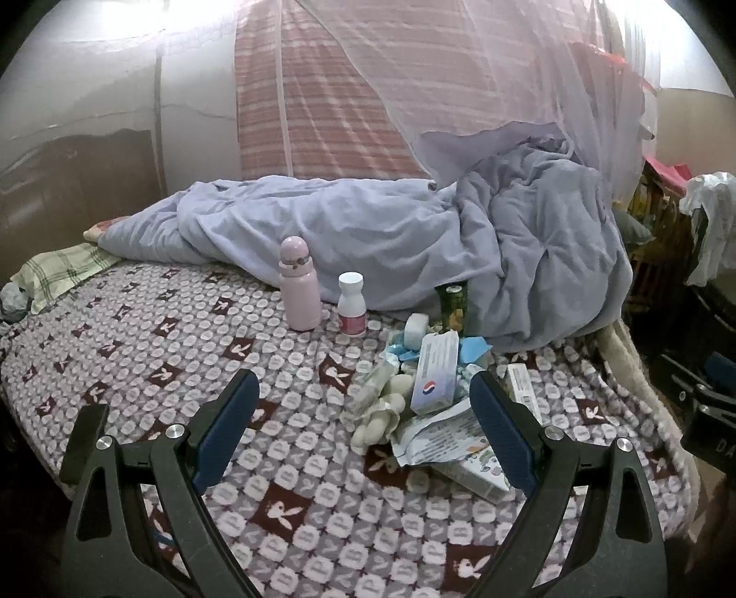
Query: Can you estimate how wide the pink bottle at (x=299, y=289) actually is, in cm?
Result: 6.6 cm.
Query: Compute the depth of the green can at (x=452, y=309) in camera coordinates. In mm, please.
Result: 409 mm.
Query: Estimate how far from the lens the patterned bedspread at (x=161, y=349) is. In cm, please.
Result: 43.7 cm.
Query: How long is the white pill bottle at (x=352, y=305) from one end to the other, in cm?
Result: 11.3 cm.
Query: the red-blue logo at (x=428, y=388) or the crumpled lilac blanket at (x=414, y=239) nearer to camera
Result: The red-blue logo.
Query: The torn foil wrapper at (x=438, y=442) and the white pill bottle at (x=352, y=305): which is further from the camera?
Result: The white pill bottle.
